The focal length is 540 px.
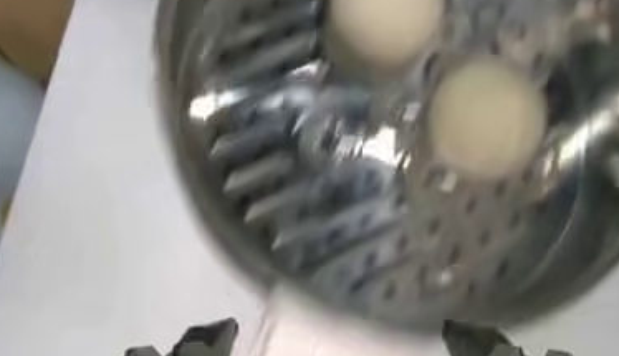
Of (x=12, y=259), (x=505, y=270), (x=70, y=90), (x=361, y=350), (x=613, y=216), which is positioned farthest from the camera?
(x=70, y=90)

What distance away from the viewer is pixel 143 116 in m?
0.496

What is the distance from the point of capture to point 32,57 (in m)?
1.284

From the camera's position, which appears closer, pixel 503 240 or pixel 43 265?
pixel 503 240

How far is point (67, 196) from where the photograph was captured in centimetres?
47.0

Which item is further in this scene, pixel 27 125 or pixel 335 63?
pixel 27 125

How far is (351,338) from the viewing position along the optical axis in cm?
27.1

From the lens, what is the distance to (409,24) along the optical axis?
34.7 cm

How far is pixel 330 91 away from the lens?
0.365 meters

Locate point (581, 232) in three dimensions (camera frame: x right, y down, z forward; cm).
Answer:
(16.8, 3.4, 32.9)

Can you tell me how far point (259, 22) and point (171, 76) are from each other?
0.103 meters

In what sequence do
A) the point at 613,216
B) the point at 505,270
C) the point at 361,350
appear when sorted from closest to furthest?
the point at 361,350
the point at 613,216
the point at 505,270

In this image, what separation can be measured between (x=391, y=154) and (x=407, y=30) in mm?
79

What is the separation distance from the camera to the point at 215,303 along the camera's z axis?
461mm

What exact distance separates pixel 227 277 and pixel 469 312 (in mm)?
216

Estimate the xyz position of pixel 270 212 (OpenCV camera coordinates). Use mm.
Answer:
(-24, 22, 339)

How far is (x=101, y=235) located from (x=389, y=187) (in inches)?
10.22

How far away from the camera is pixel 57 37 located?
130.7 cm

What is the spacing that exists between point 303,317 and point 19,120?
35.66 inches

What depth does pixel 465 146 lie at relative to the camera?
337mm

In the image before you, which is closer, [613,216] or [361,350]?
[361,350]

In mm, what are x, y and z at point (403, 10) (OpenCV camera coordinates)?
(59, -105, 344)

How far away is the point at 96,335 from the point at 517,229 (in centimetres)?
33.9
